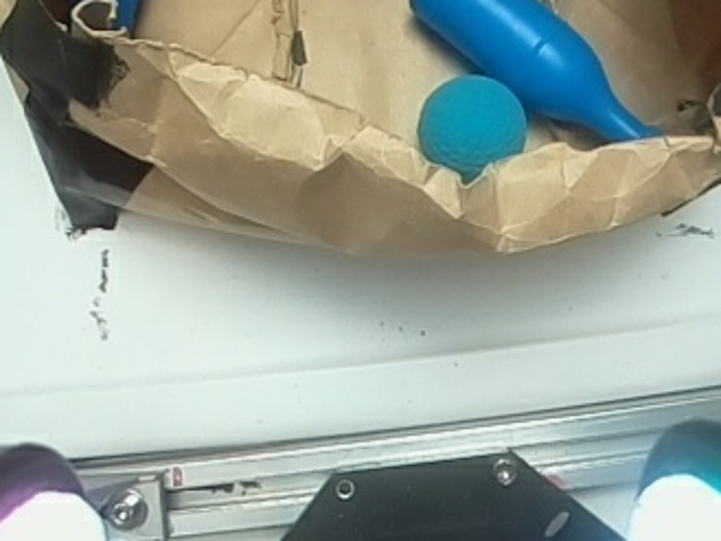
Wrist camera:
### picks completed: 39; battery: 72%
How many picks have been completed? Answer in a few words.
39 picks

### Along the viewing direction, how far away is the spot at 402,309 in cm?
29.2

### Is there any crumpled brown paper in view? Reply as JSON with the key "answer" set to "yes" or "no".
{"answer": "yes"}

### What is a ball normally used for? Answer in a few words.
playing games or sports

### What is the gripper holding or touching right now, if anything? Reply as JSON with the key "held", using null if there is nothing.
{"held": null}

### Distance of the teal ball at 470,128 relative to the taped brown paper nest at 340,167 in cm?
10.4

